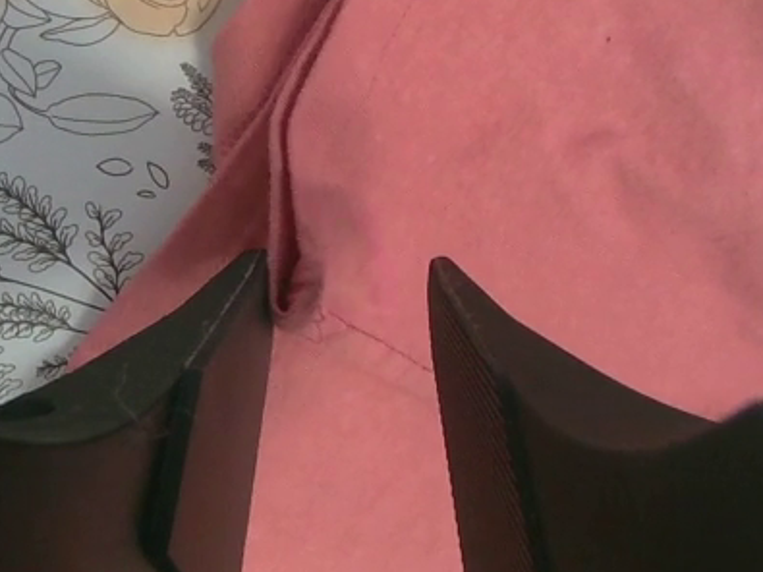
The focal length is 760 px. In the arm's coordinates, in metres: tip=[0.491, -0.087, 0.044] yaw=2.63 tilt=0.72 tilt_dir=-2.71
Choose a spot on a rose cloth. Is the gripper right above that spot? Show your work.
Rose cloth: pixel (528, 51)
Spot straight below the gripper: (309, 240)
Gap right in the picture ≈ 0.057 m
Gap up in the picture ≈ 0.037 m
Picture right, in the arm's axes = (cos(yaw), sin(yaw)) = (cos(2.63), sin(2.63)) = (-0.872, 0.490)
Picture up, in the arm's axes = (-sin(yaw), cos(yaw)) = (-0.490, -0.872)
Move = gap right × picture right + gap up × picture up = 0.057 × (-0.872, 0.490) + 0.037 × (-0.490, -0.872) = (-0.068, -0.004) m
New position = tip + move = (0.491, -0.087) + (-0.068, -0.004) = (0.423, -0.091) m
Distance to move = √((-0.068)² + (-0.004)²) = 0.068 m
Lined up (within 0.02 m)? 0.068 ≥ 0.02, so no
